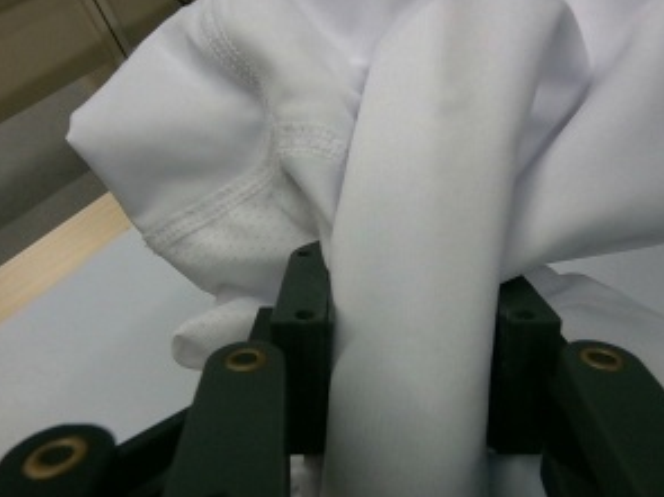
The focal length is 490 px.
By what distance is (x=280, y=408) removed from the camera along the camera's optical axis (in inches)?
2.39

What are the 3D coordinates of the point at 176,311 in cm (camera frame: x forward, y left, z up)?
(35.1, 11.0, -4.5)

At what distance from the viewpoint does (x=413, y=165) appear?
8.1 cm

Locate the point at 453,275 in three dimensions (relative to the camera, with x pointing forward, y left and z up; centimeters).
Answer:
(7.7, -1.9, -0.4)

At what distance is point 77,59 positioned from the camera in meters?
1.54

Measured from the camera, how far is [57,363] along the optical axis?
34.4cm

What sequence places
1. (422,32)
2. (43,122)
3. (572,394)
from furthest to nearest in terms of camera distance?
(43,122)
(422,32)
(572,394)

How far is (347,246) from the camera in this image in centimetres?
8.4

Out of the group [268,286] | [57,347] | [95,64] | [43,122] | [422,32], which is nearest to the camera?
[422,32]

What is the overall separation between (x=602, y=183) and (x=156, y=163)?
0.09m

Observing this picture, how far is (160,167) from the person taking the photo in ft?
0.37

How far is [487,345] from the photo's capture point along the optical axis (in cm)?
7.7

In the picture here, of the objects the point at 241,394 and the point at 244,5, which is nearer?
the point at 241,394

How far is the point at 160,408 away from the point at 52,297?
0.504 ft

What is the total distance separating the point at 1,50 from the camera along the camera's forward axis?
142.2cm

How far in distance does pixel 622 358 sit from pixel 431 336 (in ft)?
0.09

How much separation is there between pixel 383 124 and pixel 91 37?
5.745ft

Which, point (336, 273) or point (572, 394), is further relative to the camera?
point (336, 273)

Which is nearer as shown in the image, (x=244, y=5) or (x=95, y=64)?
(x=244, y=5)

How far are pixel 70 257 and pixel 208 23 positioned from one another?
40.5 centimetres

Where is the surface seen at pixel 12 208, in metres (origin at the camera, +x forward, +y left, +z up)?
(1.739, 1.110, 0.141)

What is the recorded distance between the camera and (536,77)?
81 mm

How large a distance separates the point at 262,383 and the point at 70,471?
2.3 centimetres
